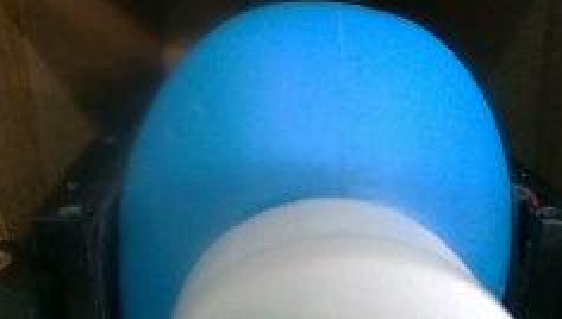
From the viewpoint, the surface at x=229, y=3 is farther than the surface at x=498, y=265 by approximately 13.4 cm.
The box @ x=27, y=82 is at a depth of 7.3 cm.
Along the camera's viewing axis, the surface at x=63, y=236 is 6.7 cm out.
The blue bottle @ x=315, y=165 is at a depth of 6.5 cm.
The z-distance from the camera to the surface at x=313, y=182 is 6.6 cm.
